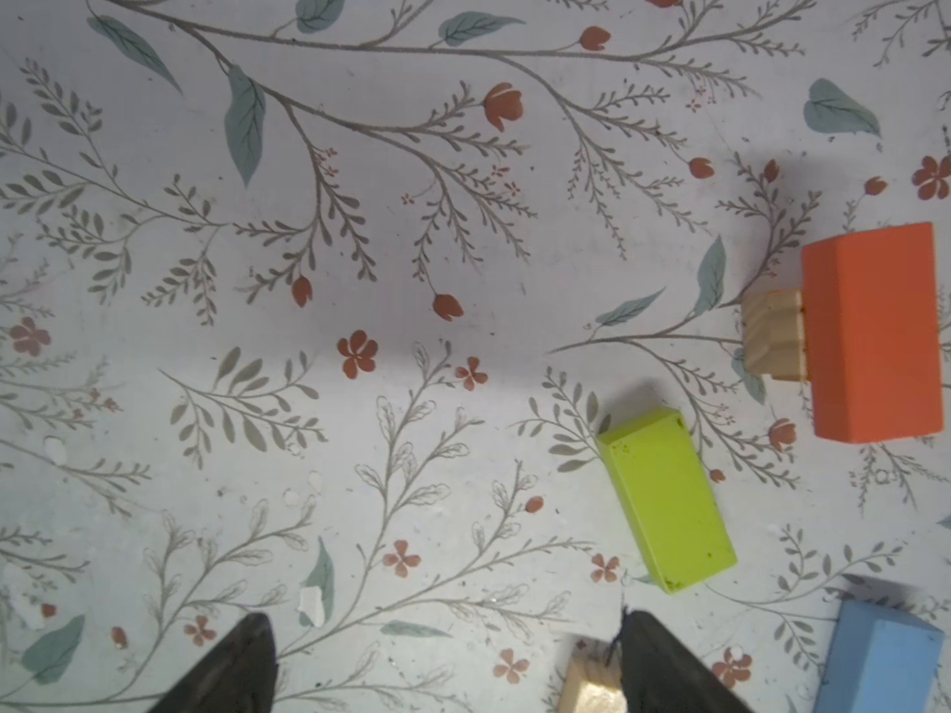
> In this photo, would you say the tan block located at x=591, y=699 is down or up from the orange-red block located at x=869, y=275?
down
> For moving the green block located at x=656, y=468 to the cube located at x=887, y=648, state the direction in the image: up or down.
down
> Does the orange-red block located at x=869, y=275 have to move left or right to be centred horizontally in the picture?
left
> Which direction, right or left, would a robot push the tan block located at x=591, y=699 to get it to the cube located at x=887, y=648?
right
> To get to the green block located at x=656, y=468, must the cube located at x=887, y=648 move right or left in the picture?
left
